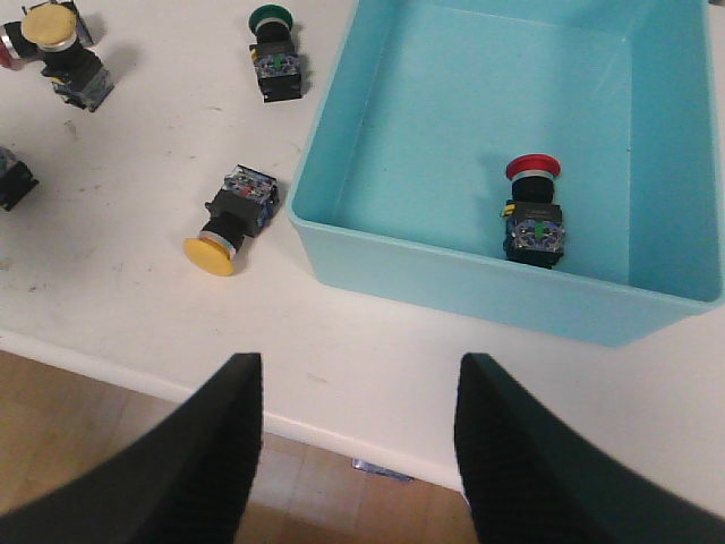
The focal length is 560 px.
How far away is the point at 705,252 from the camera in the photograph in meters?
0.313

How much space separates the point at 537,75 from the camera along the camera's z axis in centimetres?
49.1

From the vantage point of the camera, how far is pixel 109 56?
50.1cm

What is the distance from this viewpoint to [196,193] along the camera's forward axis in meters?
0.441

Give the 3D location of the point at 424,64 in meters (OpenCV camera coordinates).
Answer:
(0.058, -0.172, 0.494)

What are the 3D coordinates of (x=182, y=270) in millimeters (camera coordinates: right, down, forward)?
(-129, 8, 411)

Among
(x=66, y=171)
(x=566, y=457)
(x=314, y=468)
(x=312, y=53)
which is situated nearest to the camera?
(x=566, y=457)

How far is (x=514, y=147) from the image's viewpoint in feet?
1.500

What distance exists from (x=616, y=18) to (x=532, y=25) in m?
0.070

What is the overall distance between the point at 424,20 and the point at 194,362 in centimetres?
36.3

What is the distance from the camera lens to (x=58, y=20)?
1.377 feet

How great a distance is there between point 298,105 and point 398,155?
10.1 cm

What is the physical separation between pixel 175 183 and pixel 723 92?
471 mm

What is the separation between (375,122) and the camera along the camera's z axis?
18.31 inches

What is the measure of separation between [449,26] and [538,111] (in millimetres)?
120

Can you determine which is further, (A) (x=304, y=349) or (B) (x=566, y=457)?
(A) (x=304, y=349)

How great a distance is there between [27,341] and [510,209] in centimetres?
34.5

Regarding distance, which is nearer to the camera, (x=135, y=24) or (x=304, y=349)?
(x=304, y=349)

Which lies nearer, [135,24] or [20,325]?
[20,325]

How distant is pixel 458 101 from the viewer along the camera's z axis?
47.8 centimetres

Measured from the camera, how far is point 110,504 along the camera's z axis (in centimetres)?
6.3

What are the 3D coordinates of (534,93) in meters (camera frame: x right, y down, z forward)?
(0.150, -0.142, 0.482)

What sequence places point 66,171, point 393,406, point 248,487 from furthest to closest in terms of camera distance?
point 66,171 → point 393,406 → point 248,487
